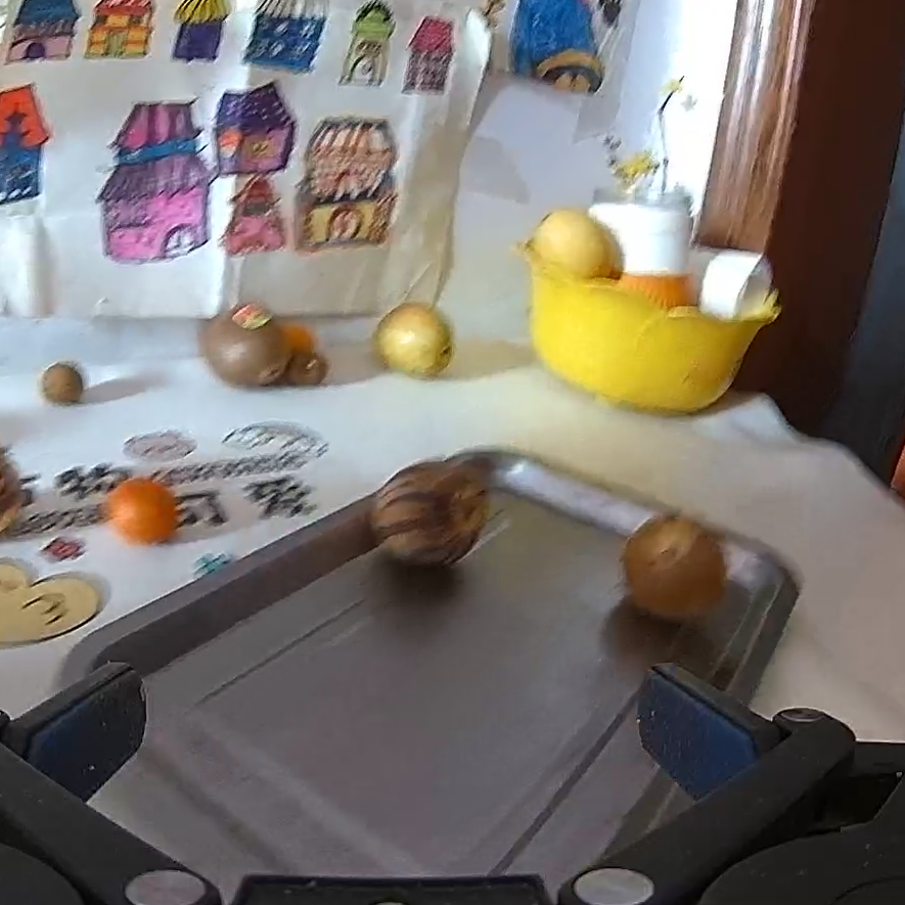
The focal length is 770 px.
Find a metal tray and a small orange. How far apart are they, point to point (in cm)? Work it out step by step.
Metal tray: pixel (351, 711), depth ≈ 26.9 cm
Small orange: pixel (140, 507), depth ≈ 33.0 cm
Gap in the image plane ≈ 12.1 cm
Depth gap = 33.0 - 26.9 = 6.1 cm
Total distance = √(gap in the image plane² + depth gap²) = √(12.1² + 6.1²) = 13.6 cm
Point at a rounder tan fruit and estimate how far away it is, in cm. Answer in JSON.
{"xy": [675, 568], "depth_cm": 31.3}
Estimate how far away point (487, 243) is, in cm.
61.6
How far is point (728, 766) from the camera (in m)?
0.091
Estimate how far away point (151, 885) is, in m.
0.056
